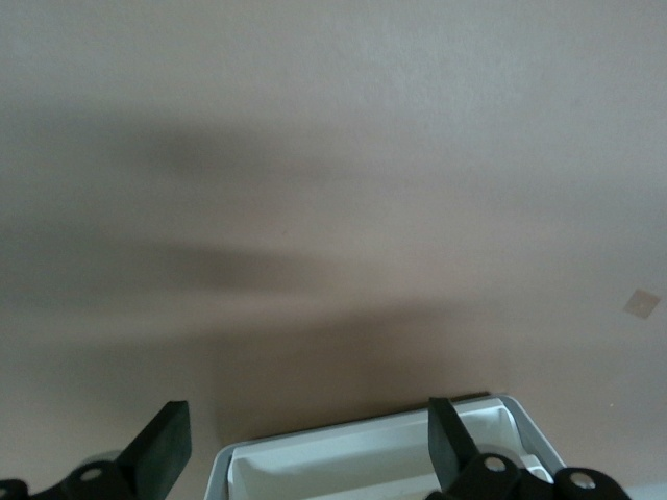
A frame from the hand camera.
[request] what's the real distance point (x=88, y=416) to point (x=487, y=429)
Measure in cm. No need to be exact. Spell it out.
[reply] Thirty-five centimetres
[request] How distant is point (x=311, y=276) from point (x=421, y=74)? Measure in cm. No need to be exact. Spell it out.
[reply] Seventeen centimetres
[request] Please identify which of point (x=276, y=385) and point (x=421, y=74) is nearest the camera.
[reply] Point (x=421, y=74)
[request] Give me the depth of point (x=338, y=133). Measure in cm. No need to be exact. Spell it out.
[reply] Twenty-nine centimetres
